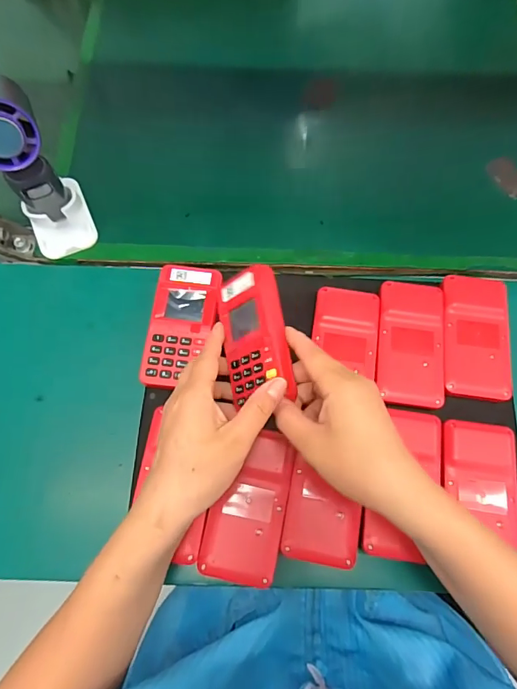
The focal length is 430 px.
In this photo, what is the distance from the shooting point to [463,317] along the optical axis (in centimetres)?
41.8

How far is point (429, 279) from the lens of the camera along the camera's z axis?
44.8 centimetres

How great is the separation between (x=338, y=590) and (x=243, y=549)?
0.406ft

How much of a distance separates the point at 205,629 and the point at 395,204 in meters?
0.542

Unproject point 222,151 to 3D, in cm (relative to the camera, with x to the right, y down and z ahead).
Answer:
(-7.3, -38.7, 87.1)

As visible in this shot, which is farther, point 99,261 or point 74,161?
point 74,161

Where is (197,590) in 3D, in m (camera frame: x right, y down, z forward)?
(-0.059, 0.240, 0.422)

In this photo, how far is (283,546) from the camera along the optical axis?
1.148 feet

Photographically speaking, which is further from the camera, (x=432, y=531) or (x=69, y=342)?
(x=69, y=342)

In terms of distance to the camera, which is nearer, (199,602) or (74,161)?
(199,602)

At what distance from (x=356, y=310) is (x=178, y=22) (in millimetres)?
588

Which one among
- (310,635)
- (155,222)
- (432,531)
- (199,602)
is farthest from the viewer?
(155,222)

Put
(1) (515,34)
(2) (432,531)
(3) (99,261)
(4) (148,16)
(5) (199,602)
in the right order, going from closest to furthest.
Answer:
(2) (432,531) < (5) (199,602) < (3) (99,261) < (1) (515,34) < (4) (148,16)

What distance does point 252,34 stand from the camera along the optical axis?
721 mm

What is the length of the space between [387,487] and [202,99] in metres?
0.825

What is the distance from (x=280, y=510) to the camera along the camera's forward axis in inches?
14.09

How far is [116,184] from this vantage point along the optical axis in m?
0.829

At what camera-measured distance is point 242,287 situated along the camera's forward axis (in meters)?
0.379

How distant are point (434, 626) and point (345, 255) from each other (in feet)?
1.175

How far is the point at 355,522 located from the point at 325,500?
2.9 cm

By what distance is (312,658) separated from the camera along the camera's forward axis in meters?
0.339

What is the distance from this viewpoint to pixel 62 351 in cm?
52.2

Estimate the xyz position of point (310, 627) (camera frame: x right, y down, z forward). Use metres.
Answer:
(0.045, 0.244, 0.374)
